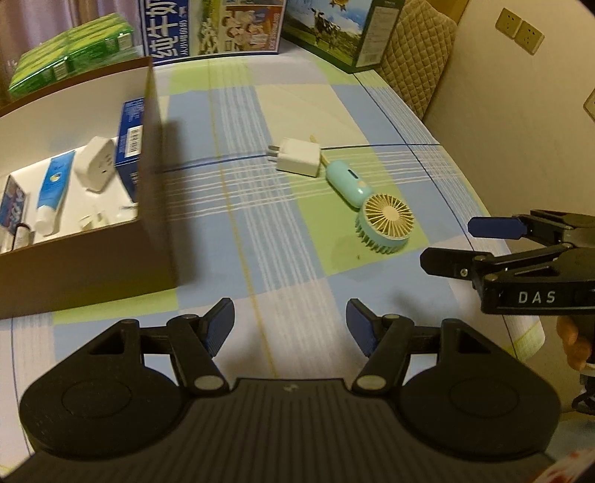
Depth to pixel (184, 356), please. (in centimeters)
About 7.0cm.
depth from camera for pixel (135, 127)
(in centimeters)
It's roughly 25.2cm from the lens.
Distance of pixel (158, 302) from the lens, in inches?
Roughly 9.2in from the viewpoint.
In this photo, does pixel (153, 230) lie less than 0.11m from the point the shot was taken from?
No.
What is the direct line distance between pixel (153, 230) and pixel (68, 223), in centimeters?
About 18.5cm apart.
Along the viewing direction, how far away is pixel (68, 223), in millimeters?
Approximately 252mm.
